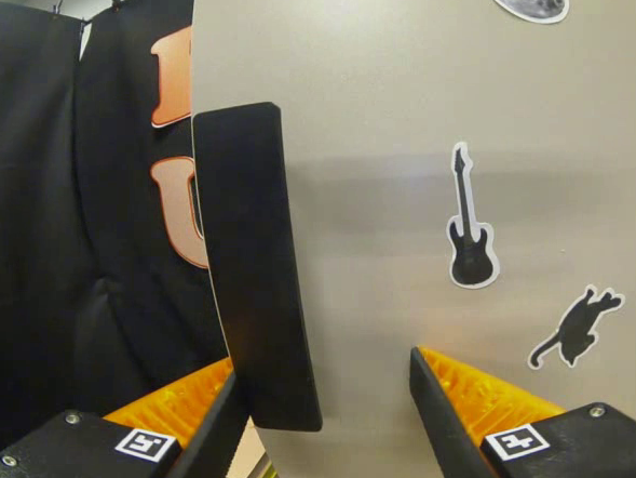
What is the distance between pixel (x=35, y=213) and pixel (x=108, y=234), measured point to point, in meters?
~0.235 m
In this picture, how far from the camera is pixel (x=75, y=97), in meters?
It's about 0.818 m away.
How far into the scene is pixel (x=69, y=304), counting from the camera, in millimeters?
It's about 786 mm away.
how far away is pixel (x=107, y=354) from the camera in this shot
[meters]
It's about 0.844 m away.
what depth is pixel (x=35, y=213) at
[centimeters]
It's about 72.6 cm away.
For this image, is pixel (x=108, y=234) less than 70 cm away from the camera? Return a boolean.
False
